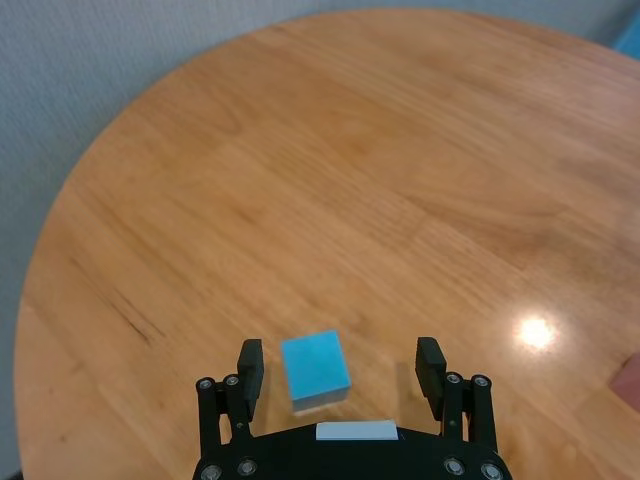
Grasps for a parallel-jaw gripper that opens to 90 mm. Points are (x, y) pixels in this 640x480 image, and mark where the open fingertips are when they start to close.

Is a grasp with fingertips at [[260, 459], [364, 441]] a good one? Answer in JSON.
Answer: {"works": false, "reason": "misses"}

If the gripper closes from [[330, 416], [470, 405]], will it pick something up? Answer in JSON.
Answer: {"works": false, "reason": "finger_hits_object"}

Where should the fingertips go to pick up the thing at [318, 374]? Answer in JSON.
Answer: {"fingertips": [[266, 387], [359, 364]]}

